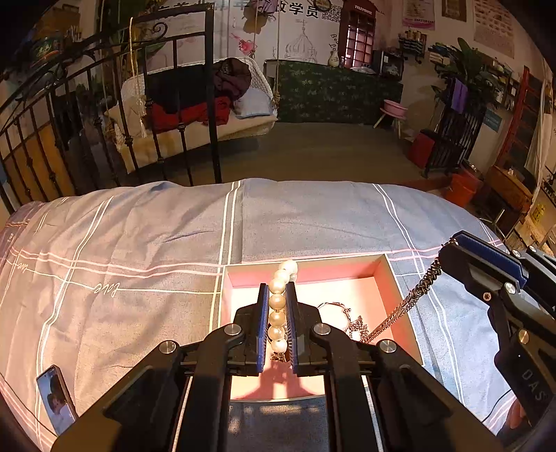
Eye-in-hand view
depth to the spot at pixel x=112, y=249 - 11.5 in
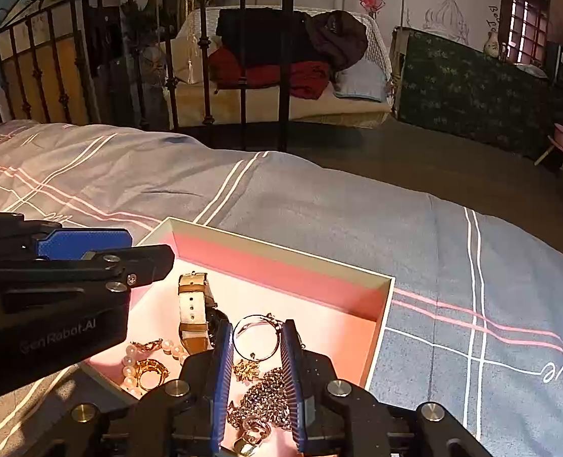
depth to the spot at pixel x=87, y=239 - 5.3 in
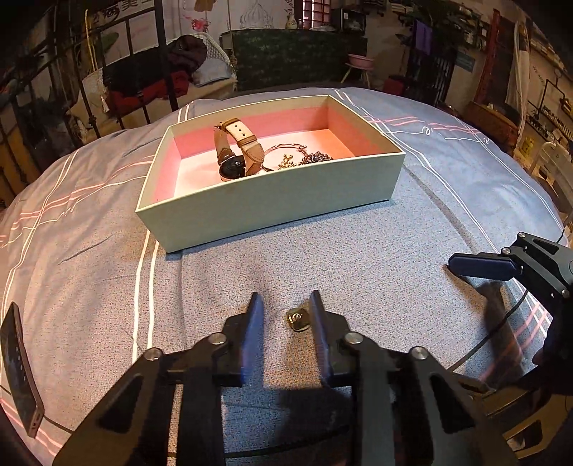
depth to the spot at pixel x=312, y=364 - 4.0 in
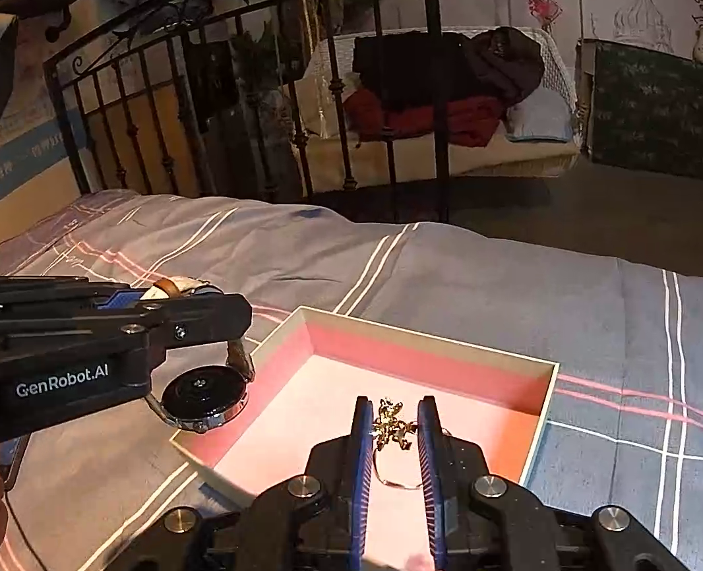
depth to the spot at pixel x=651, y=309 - 11.8 in
